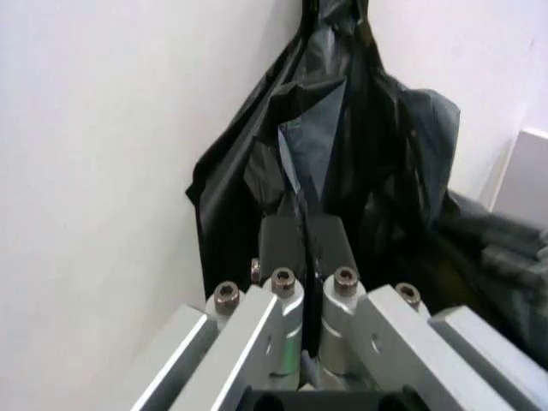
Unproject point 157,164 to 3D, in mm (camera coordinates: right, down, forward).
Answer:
(-107, -30, 252)

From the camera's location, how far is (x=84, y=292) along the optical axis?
0.843ft

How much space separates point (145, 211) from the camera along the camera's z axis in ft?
0.855

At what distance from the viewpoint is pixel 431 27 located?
0.360 meters

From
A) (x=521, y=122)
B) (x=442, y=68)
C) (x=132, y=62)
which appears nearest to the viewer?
(x=132, y=62)

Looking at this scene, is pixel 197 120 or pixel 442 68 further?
pixel 442 68

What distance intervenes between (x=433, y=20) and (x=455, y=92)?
11.2cm

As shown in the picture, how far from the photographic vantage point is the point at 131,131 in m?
0.233

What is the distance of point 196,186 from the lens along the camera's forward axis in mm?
276

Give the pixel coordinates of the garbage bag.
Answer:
(360, 162)

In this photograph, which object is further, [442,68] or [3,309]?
[442,68]

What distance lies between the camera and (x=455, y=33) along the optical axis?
1.263ft

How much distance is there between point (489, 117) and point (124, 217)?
596 mm

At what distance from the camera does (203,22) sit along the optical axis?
0.764 feet

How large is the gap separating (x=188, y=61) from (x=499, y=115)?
564 mm

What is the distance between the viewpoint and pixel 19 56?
0.185 meters

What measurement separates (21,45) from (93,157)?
0.069 m

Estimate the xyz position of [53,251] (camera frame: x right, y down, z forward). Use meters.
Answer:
(-0.190, 0.028, 0.233)
